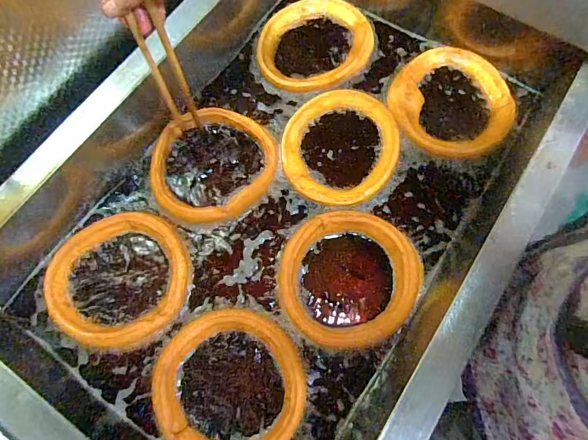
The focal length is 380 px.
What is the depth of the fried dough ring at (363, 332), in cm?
51.8
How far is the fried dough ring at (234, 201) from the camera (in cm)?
58.0
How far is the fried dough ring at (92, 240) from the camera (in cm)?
52.6
